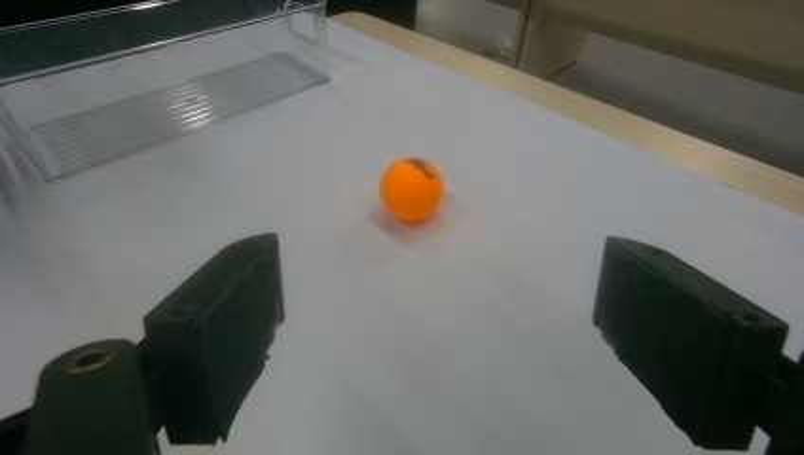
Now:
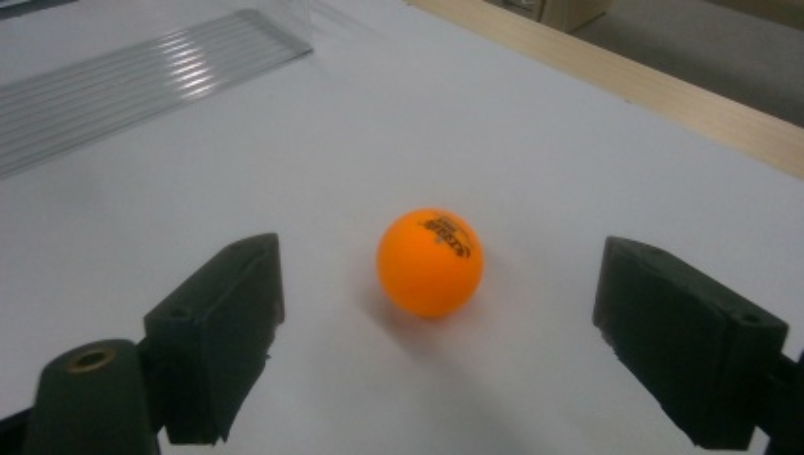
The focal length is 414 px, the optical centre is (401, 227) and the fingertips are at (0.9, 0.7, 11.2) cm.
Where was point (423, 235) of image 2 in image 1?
[406, 168]
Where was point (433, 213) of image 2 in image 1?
[412, 156]
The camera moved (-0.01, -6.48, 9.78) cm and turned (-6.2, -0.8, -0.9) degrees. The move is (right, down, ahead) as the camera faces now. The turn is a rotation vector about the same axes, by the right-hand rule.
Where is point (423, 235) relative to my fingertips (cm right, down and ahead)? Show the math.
In image 1: (406, 168)
Lens distortion: small
With the camera's turn undone = (406, 168) rotated by (6.2, 0.8, 0.9) degrees = (413, 122)
Shift in y = 122 - 235 = -113 px
Pixels from centre = 122 - 227 = -105 px
Depth = (focal length * move down - pixels from centre * move ahead) / shift = (414 * (-6.48) - (-105) * 9.78) / (-113) = (-2682.72 - (-1026.9)) / (-113) = -1655.82 / (-113) = 14.7 cm
Right of the camera = (x - centre x) * depth / focal length = (423 - 401) * 14.7 / 414 = 0.8 cm
Down from the camera = (y - centre y) * depth / focal length = (235 - 227) * 14.7 / 414 = 0.3 cm
From the fingertips = (right, down, depth) - fingertips = (0.8, 0.3, 14.7) - (0.9, 0.7, 11.2) = (-0.1, -0.4, 3.5) cm
Between the fingers? no
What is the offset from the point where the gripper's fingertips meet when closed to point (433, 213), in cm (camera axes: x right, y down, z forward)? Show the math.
In image 1: (412, 156)
Lens distortion: small
With the camera's turn undone = (412, 156) rotated by (6.2, 0.8, 0.9) degrees = (420, 109)
Shift in y = 109 - 213 = -104 px
Pixels from centre = 109 - 227 = -118 px
Depth = (focal length * move down - pixels from centre * move ahead) / shift = (414 * (-6.48) - (-118) * 9.78) / (-104) = (-2682.72 - (-1154.04)) / (-104) = -1528.68 / (-104) = 14.7 cm
Right of the camera = (x - centre x) * depth / focal length = (433 - 401) * 14.7 / 414 = 1.1 cm
Down from the camera = (y - centre y) * depth / focal length = (213 - 227) * 14.7 / 414 = -0.5 cm
From the fingertips = (right, down, depth) - fingertips = (1.1, -0.5, 14.7) - (0.9, 0.7, 11.2) = (0.2, -1.2, 3.5) cm
Between the fingers? no
